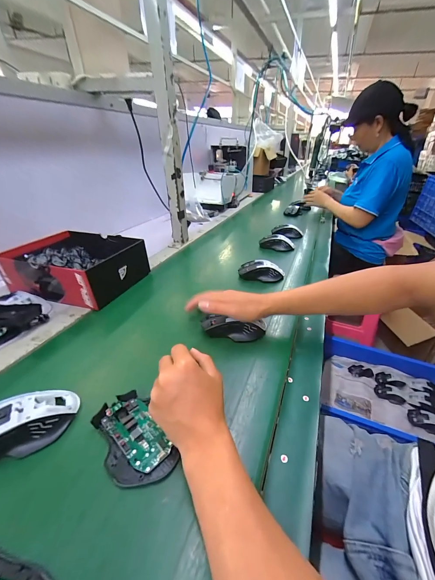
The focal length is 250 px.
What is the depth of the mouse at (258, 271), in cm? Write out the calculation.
Edges: (238, 269), (284, 274)
True size ≈ 11.9 cm
Size in pixels = √((284 - 238)² + (274 - 269)²) = 46 px
Depth = focal length × true size / size in pixels = 250 × 11.9 / 46 = 64.7 cm
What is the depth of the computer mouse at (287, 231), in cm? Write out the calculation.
Edges: (273, 228), (302, 236)
True size ≈ 11.6 cm
Size in pixels = √((302 - 273)² + (236 - 228)²) = 30 px
Depth = focal length × true size / size in pixels = 250 × 11.6 / 30 = 96.7 cm
